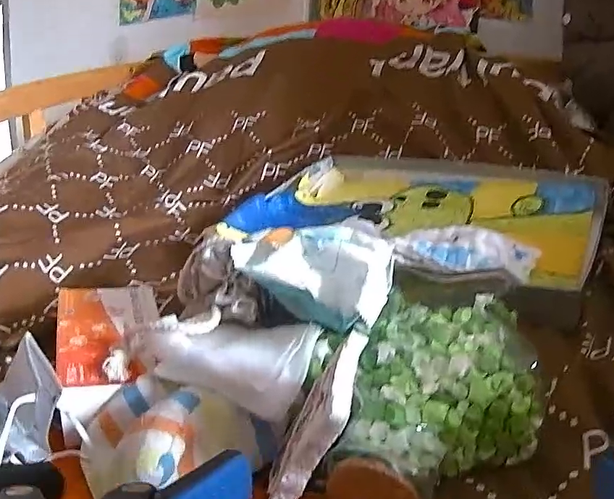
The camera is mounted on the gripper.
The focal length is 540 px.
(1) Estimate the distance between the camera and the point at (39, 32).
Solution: Depth: 145.7 cm.
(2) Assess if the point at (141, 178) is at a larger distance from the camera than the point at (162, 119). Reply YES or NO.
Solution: NO
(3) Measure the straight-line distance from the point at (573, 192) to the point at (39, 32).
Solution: Estimated: 161.4 cm.
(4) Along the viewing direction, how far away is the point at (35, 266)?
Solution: About 47.6 cm from the camera.
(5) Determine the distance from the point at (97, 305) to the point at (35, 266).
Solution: I get 15.5 cm.
